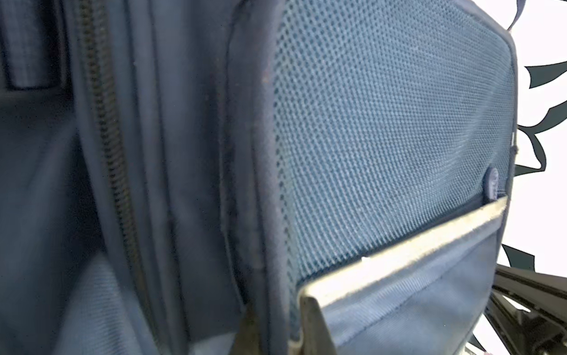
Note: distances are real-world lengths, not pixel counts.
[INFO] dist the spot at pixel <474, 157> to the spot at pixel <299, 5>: 0.147m
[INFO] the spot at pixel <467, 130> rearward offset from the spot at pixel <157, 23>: 0.088m
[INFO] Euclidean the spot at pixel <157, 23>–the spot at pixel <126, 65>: 0.012m
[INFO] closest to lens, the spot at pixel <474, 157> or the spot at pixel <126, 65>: the spot at pixel <126, 65>
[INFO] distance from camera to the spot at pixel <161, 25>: 0.068m
